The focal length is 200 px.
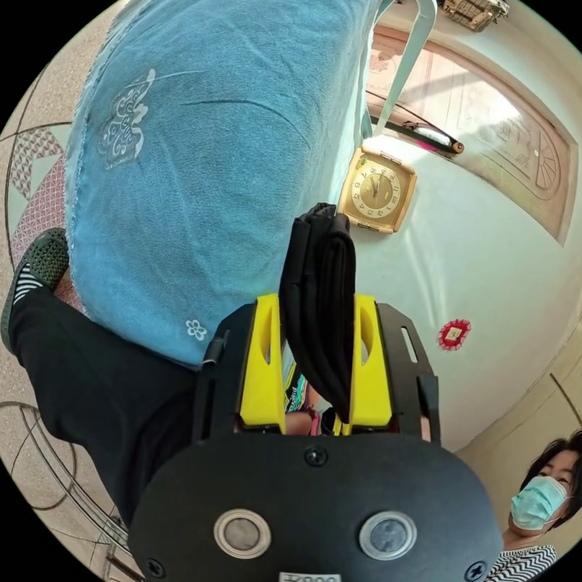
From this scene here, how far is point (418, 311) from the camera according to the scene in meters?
1.236

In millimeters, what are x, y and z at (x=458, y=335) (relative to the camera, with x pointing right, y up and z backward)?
(1318, -341, -1230)

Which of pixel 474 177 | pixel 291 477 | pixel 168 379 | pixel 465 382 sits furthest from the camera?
pixel 465 382

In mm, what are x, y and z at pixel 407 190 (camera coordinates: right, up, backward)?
(638, 584, -944)

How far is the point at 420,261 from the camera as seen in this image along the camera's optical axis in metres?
1.122

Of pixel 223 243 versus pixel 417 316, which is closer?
pixel 223 243

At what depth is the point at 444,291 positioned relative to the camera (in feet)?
3.748

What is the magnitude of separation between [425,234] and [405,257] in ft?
0.653

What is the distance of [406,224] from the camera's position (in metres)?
1.063

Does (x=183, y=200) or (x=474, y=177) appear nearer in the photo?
(x=183, y=200)

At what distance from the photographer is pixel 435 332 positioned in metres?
1.261

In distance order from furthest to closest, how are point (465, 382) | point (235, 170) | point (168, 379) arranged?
point (465, 382)
point (168, 379)
point (235, 170)

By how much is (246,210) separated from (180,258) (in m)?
0.073

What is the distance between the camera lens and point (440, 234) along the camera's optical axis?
102.3 centimetres

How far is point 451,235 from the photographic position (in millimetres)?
1005

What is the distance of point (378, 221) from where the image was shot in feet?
3.430

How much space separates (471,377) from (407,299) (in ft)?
4.018

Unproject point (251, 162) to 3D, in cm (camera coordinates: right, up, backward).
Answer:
(-3.4, 10.2, -14.3)

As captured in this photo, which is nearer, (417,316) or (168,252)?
(168,252)

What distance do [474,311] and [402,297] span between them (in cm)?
65.7

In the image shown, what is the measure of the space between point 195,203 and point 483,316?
6.160 feet

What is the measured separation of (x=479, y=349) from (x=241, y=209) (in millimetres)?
2056

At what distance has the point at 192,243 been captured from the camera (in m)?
0.165
